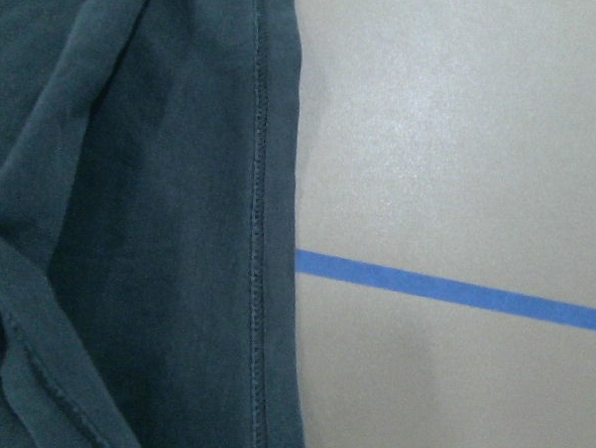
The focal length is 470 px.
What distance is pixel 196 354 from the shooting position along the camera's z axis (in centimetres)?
17.2

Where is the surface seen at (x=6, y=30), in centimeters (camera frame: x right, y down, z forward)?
(-12.7, -8.5, 20.5)

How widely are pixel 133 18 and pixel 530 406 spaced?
0.791ft

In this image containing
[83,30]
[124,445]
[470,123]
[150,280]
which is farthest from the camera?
[470,123]

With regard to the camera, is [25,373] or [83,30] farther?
[83,30]

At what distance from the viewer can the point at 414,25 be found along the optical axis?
0.24m

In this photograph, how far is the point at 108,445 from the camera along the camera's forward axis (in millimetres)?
159

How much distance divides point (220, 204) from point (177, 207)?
17 millimetres

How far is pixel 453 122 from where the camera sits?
0.750 ft

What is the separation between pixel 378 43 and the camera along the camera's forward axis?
237 millimetres

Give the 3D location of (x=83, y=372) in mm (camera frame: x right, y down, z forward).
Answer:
(-76, 53, 166)

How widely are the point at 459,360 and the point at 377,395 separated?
0.04 meters

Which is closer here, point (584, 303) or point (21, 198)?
point (21, 198)

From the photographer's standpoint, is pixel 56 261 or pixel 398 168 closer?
pixel 56 261

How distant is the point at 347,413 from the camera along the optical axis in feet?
0.61

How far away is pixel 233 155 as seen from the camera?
19.8cm

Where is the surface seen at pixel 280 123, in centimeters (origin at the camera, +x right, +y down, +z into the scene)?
(-0.8, -4.4, 20.6)

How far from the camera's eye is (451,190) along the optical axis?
21.8 centimetres

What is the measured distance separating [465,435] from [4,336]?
0.589ft

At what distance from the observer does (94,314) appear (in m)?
0.17

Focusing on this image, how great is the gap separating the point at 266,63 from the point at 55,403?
16.0 cm

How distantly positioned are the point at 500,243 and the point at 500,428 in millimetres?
79

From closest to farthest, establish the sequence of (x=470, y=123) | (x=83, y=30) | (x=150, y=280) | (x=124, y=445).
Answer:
(x=124, y=445) → (x=150, y=280) → (x=83, y=30) → (x=470, y=123)
